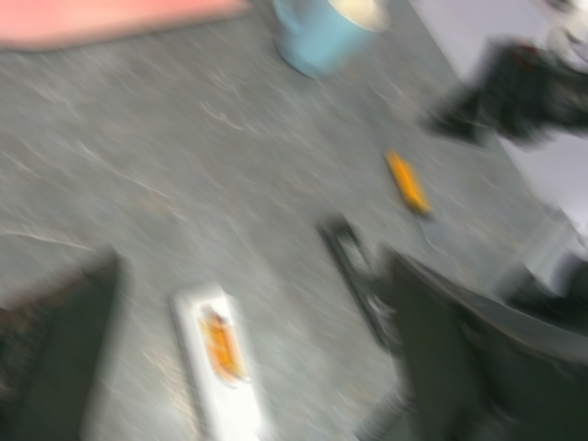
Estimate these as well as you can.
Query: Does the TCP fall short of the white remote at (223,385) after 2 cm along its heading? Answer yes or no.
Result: yes
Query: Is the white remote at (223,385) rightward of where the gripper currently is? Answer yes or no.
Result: no
